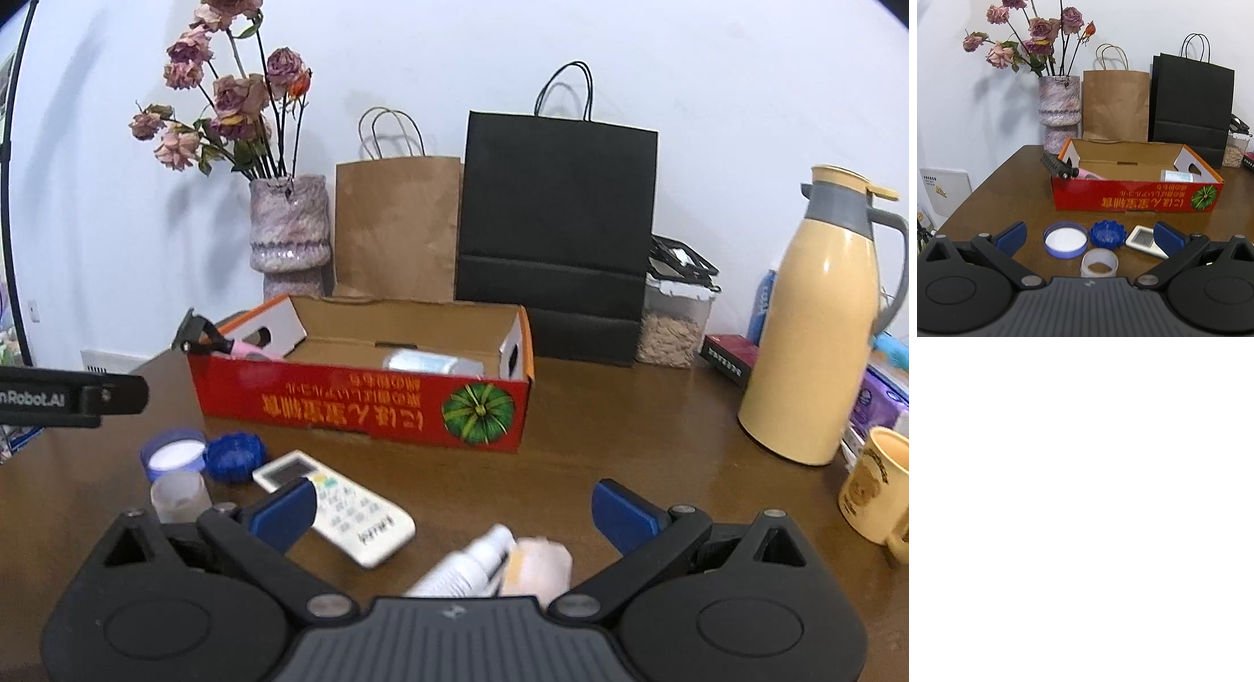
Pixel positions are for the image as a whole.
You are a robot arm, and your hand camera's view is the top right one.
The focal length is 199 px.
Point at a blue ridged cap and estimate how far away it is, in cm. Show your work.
Location: (1107, 234)
Endpoints: (1090, 230), (1125, 238)
Size in the image = √((1125 - 1090)² + (238 - 230)²) = 36 px
Real size ≈ 5.2 cm
Depth = focal length · real size / size in the image = 199 · 5.2 / 36 = 28.7 cm
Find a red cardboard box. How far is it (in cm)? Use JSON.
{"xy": [1134, 196], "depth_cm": 33.3}
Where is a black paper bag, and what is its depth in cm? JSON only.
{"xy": [1190, 108], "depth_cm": 49.5}
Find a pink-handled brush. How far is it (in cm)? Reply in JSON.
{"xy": [1060, 167], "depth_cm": 29.6}
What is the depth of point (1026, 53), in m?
0.50
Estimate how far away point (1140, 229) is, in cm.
29.6
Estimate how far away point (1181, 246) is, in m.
0.09
